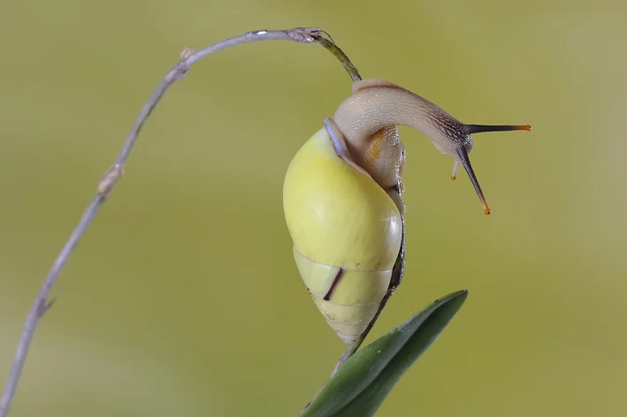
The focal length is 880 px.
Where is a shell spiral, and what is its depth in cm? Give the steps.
Position in the image: (340, 235)
Endpoints: (318, 131), (363, 332)
Apparent size = √((363 - 318)² + (332 - 131)²) = 206 px
Real size ≈ 3.7 cm
Depth = focal length · real size / apparent size = 880 · 3.7 / 206 = 15.8 cm
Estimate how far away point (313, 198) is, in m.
0.157
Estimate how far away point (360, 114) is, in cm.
16.2
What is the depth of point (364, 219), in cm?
15.6
